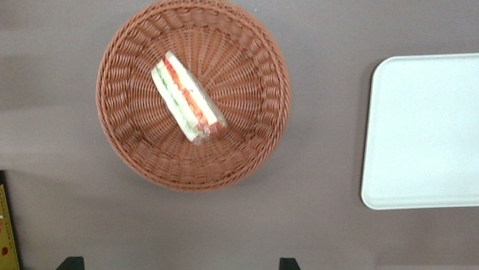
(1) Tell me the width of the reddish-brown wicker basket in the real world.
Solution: 29.0 cm.
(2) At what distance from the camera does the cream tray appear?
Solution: 56.2 cm.
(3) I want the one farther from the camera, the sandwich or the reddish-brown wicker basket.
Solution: The reddish-brown wicker basket.
